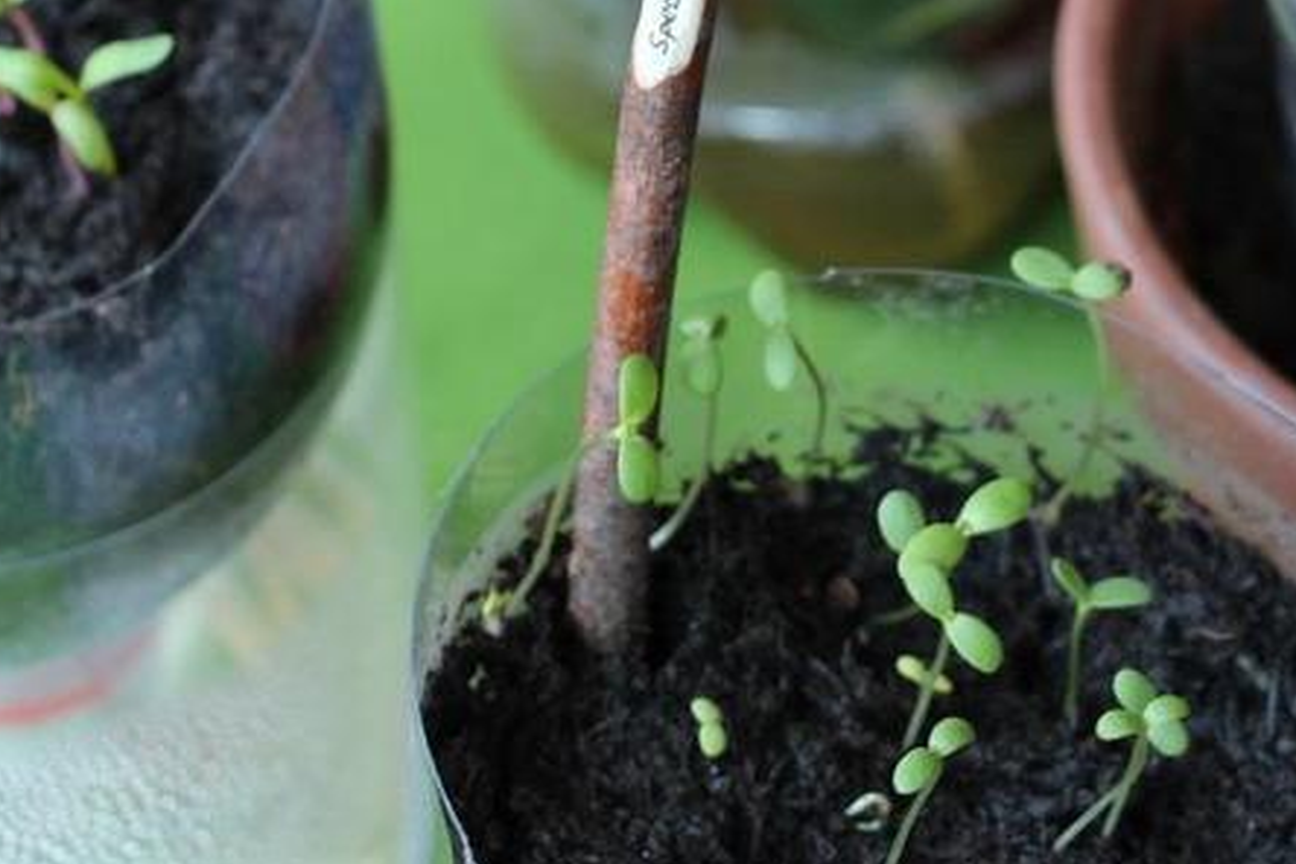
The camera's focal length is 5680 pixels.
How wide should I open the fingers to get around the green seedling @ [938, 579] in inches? 0.4 inches.
